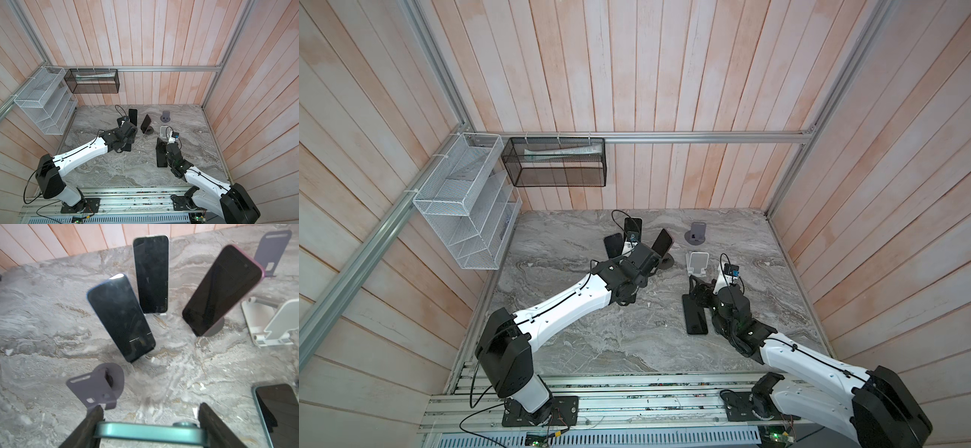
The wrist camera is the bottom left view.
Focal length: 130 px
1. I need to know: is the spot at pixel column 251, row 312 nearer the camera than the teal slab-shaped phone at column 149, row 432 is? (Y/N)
N
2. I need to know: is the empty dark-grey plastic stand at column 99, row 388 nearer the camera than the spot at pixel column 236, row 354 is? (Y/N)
Y
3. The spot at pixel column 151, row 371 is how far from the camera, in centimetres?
Roughly 28.4 centimetres
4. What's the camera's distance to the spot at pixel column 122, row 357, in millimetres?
Roughly 301 millimetres
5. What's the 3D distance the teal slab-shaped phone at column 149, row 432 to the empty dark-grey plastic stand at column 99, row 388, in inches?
Roughly 6.7 inches
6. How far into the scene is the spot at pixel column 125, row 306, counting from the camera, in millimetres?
Roughly 216 millimetres
